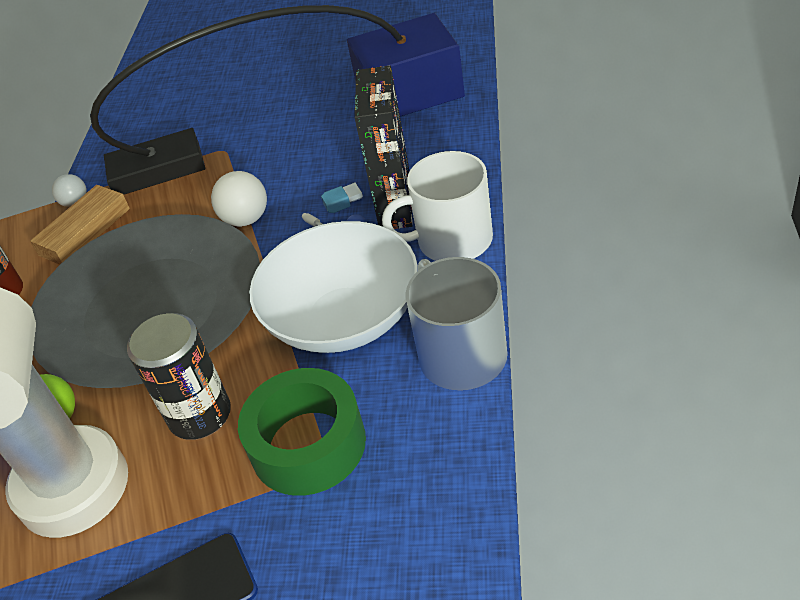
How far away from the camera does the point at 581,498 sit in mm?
1674

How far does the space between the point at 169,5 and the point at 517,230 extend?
3.212 feet

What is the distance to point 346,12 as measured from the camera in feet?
3.731

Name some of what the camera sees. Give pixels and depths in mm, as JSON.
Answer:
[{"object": "plate", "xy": [139, 289], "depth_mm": 1071}, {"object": "mug", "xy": [457, 301], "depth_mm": 941}]

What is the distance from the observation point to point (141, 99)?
1372mm

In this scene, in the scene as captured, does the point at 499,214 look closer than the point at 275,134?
Yes

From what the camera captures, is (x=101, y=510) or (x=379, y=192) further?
(x=379, y=192)

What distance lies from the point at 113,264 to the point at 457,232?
0.421m

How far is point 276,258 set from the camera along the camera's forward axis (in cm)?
101.1

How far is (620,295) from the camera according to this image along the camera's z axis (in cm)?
200.1

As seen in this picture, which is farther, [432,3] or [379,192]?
[432,3]

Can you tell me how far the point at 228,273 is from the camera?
1.060 m

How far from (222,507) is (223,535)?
3.5 centimetres

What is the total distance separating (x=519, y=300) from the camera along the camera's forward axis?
2.035 meters

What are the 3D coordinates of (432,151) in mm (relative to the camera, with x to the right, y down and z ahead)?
(42, -191, 1179)

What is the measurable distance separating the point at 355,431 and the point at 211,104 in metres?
0.678

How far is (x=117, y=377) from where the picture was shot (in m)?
0.961

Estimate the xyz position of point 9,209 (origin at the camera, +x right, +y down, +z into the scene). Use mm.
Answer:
(-1089, -252, 2556)
